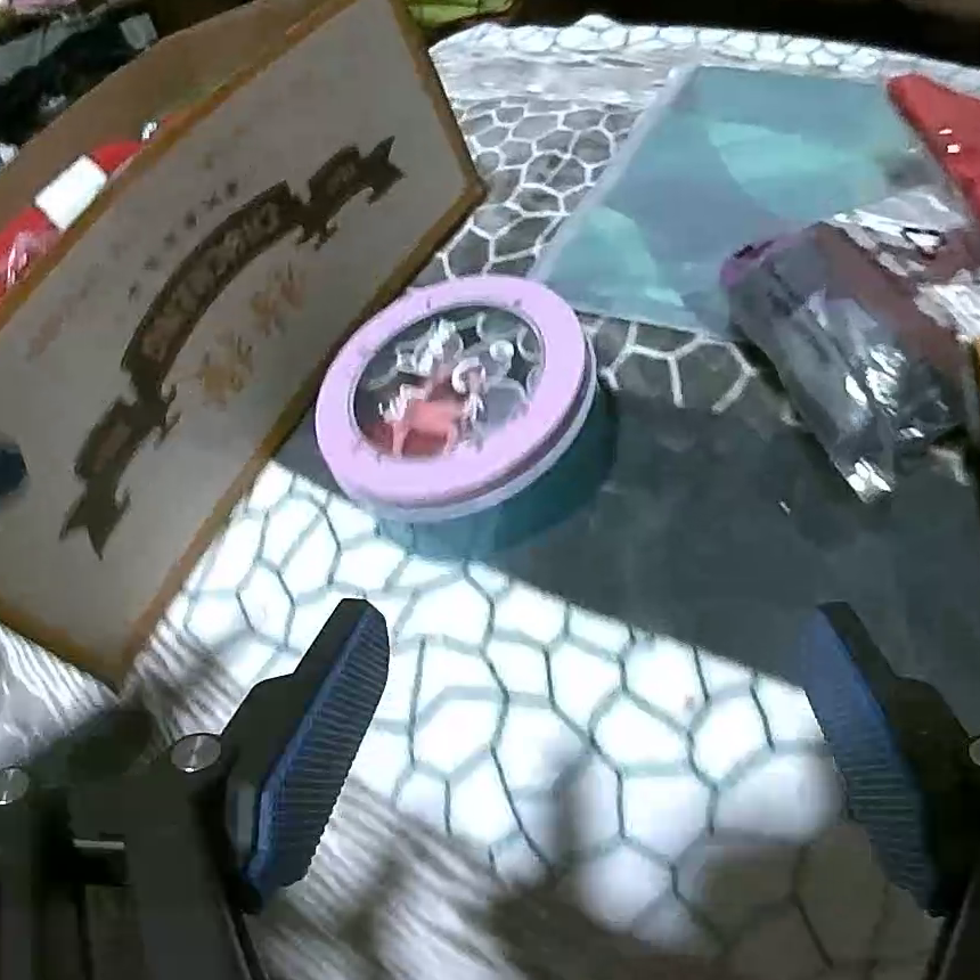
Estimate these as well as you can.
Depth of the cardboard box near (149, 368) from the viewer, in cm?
24 cm or so.
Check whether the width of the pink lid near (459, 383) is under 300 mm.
yes
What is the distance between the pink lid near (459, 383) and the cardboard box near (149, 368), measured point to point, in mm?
Straight line: 128 mm.
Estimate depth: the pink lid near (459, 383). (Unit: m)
That's 0.25 m.
